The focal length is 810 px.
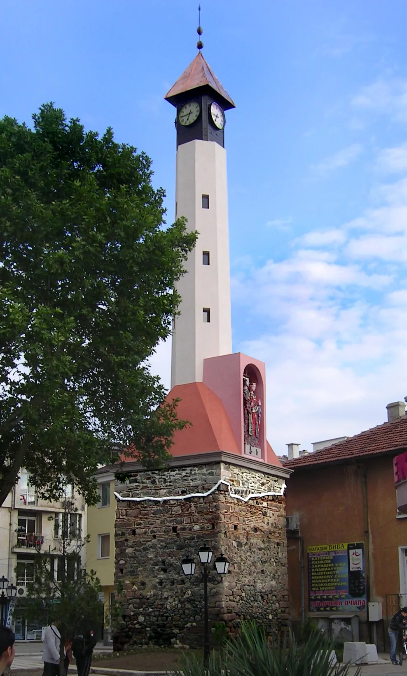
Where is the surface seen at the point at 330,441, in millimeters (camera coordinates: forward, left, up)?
(34906, -5458, -4482)

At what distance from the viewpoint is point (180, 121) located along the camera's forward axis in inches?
1113

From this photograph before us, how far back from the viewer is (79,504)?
4759 cm

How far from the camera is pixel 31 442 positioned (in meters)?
17.8

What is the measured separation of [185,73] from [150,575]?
1722cm

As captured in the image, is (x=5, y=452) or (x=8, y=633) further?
(x=5, y=452)

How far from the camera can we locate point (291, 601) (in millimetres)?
27578

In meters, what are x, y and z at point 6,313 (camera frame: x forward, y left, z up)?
(15.80, 3.84, 0.48)

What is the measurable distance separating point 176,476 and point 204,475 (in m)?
0.93

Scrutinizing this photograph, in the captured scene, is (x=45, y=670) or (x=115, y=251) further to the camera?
(x=115, y=251)

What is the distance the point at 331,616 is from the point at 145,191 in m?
15.3

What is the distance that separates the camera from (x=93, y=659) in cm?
2161

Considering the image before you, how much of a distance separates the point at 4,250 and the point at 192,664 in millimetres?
11023

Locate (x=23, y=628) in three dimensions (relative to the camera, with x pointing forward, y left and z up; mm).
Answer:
(43094, 9587, -15482)

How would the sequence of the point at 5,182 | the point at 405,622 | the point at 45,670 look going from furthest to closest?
1. the point at 405,622
2. the point at 5,182
3. the point at 45,670

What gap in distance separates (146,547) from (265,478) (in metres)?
4.31

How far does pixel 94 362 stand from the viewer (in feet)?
56.6

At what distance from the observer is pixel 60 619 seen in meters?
14.5

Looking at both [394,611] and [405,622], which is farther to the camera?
[394,611]

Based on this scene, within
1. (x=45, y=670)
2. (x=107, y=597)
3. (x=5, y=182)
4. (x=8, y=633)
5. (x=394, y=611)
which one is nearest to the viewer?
(x=8, y=633)

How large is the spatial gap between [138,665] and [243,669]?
13465 mm

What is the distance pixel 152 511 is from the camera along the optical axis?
78.4 feet

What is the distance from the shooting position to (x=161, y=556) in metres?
23.4
